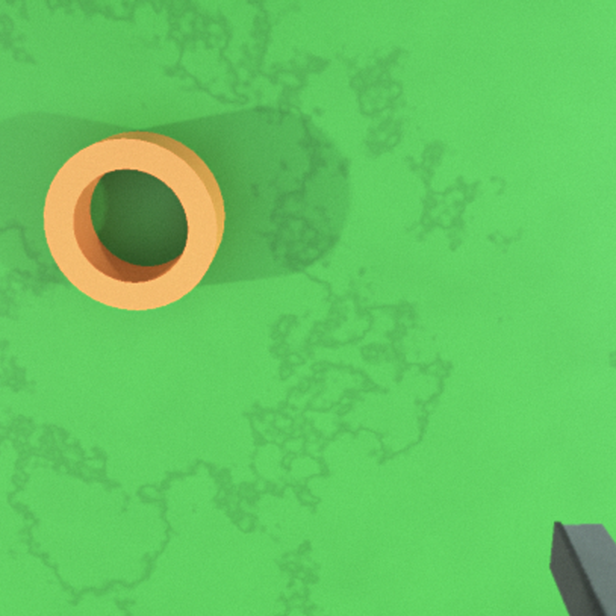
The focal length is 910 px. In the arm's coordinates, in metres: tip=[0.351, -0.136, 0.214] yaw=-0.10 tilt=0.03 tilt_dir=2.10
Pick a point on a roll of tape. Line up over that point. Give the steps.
Roll of tape: pixel (96, 258)
Where the gripper would land: (293, 252)
Gap right in the picture ≈ -0.056 m
Gap up in the picture ≈ 0.001 m
Picture right, in the arm's axes = (cos(yaw), sin(yaw)) = (cos(-0.10), sin(-0.10)) = (0.995, -0.100)
Picture up, in the arm's axes = (-sin(yaw), cos(yaw)) = (0.100, 0.995)
Move = gap right * picture right + gap up * picture up = -0.056 * (0.995, -0.100) + 0.001 * (0.100, 0.995) = (-0.056, 0.007) m
Goal = tip + move = (0.351, -0.136) + (-0.056, 0.007) = (0.295, -0.129) m
Length of the move = sqrt((-0.056)^2 + 0.007^2) = 0.056 m
Lined up before the move (within 0.02 m)? 0.056 >= 0.02, so no
